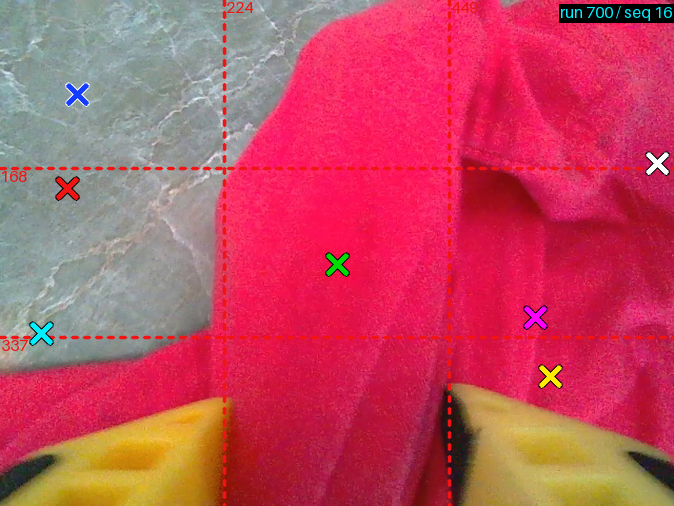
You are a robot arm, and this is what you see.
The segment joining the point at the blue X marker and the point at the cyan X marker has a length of 74 millimeters.
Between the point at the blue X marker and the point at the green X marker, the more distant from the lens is the point at the blue X marker.
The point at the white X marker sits 129 millimeters from the camera.
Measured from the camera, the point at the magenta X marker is 125 millimeters away.
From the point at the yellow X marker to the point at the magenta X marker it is 20 millimeters.
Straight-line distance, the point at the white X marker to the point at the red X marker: 183 millimeters.
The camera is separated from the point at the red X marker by 126 millimeters.
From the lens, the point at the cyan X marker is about 125 millimeters away.
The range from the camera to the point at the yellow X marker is 127 millimeters.
